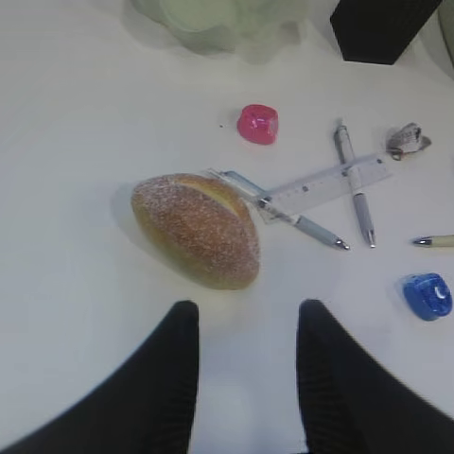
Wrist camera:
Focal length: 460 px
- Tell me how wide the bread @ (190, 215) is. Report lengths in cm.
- about 7 centimeters
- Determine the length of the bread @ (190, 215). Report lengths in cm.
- about 11 centimeters
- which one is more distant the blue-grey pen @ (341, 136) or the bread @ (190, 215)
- the blue-grey pen
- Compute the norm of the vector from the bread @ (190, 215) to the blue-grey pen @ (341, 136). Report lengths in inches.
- about 9 inches
